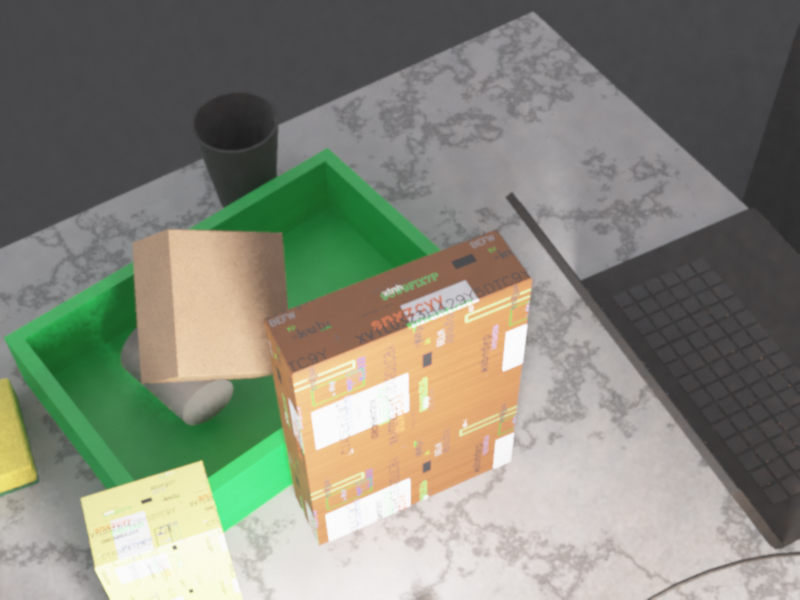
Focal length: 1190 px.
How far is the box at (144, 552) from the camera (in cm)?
85.4
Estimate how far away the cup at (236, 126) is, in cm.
125.0
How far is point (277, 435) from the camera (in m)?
1.043
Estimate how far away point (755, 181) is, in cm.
198.1
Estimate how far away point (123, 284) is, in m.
1.154
